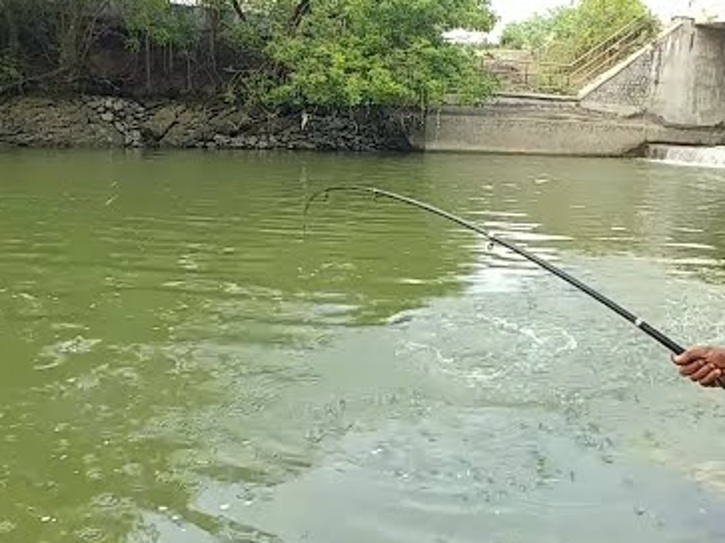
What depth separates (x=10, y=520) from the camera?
3.51m

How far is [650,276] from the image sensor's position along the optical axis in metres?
9.01

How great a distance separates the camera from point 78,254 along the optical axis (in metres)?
8.29

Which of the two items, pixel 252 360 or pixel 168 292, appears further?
pixel 168 292

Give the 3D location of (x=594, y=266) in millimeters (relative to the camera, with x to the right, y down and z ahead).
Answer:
(2244, -49, 9403)

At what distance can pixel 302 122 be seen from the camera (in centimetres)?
2378

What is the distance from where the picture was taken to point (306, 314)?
681 centimetres

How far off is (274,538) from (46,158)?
1432 cm

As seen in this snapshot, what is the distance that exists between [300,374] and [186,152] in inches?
650

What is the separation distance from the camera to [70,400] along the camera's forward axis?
4781mm

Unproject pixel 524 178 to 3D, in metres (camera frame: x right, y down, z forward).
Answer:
(3.09, -1.77, 18.58)

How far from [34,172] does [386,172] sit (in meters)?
6.98

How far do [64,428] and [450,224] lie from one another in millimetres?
7494

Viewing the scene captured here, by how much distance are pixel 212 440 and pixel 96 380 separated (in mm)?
1014

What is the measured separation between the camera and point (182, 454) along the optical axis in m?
4.21

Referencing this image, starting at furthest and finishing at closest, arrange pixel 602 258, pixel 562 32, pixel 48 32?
pixel 562 32 > pixel 48 32 > pixel 602 258

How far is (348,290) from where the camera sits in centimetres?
767

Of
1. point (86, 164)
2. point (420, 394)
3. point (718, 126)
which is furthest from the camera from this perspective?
point (718, 126)

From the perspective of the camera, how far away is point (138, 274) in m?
7.78

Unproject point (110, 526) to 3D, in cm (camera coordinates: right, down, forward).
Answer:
(-89, 90, 352)

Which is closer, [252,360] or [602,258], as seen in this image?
[252,360]

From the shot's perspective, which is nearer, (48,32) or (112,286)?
(112,286)

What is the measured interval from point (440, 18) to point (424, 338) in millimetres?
18481
